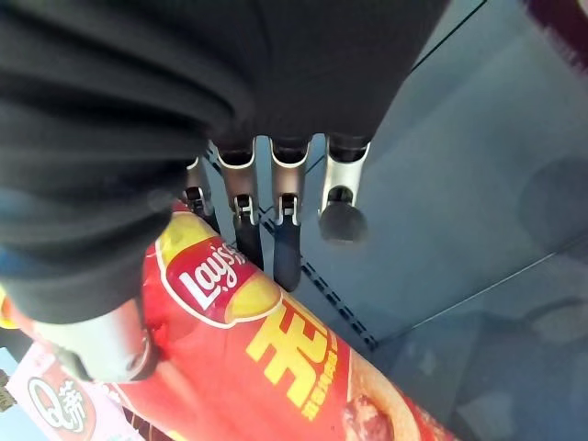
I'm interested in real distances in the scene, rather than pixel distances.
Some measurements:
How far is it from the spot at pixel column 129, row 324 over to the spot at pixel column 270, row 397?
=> Around 1.7 inches, point to point.
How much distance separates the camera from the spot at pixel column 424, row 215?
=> That's 12.5 inches.
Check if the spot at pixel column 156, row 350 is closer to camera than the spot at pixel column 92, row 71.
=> Nope
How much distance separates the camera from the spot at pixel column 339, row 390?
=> Around 3.7 inches.
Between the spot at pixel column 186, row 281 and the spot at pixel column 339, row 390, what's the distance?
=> About 2.4 inches apart.
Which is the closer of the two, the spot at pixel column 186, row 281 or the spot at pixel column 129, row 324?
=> The spot at pixel column 129, row 324 is in front.
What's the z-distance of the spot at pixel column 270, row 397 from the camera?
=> The depth is 3.3 inches.
